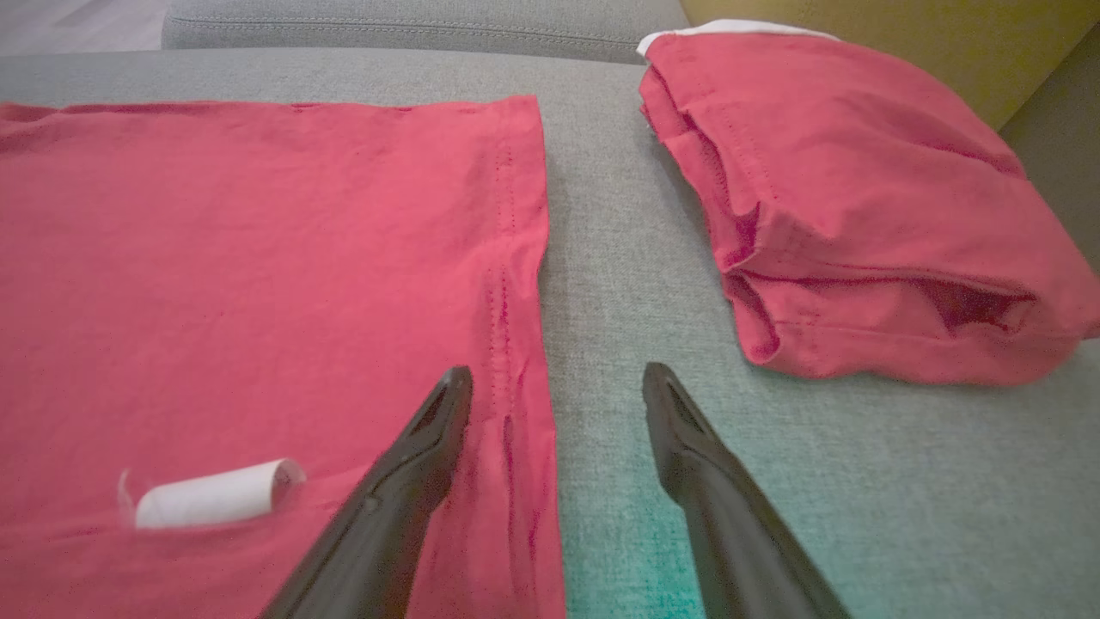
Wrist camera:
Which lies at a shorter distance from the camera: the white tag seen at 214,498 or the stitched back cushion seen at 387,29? white tag
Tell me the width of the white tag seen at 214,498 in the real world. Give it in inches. 0.4
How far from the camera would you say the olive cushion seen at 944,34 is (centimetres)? 34.7
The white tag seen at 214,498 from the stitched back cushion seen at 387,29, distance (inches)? 17.1
